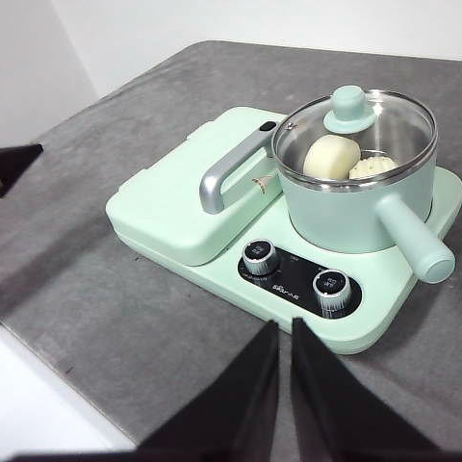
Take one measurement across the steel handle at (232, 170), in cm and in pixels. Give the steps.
Physical size ~ 12.5 cm
Endpoints: (201, 204), (276, 125)
Size in pixels = sqrt((276 - 201)**2 + (204 - 125)**2) = 109 px
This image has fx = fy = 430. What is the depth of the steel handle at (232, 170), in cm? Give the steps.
Depth = focal length * physical size / size in pixels = 430 * 12.5 / 109 = 49.3 cm
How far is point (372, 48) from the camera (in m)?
0.870
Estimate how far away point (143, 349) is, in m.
0.457
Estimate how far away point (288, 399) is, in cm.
38.8
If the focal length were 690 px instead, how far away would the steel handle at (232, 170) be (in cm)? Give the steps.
Depth = focal length * physical size / size in pixels = 690 * 12.5 / 109 = 79.1 cm
